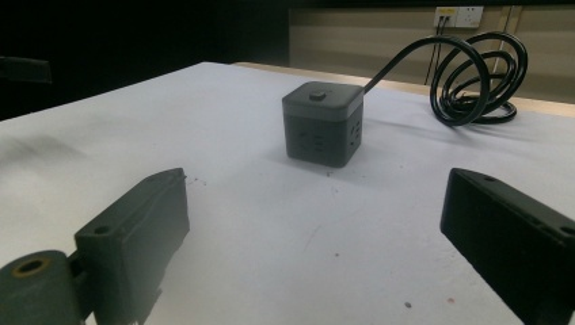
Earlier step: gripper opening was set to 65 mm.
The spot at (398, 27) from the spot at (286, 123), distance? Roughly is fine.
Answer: 52 inches
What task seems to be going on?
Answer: The gripper seems to be approaching the dark cube-shaped power strip, perhaps to grasp it or press its button.
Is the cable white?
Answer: No, the cable is black.
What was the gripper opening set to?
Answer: 65 mm
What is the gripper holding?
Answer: The gripper is open and isn't holding anything.
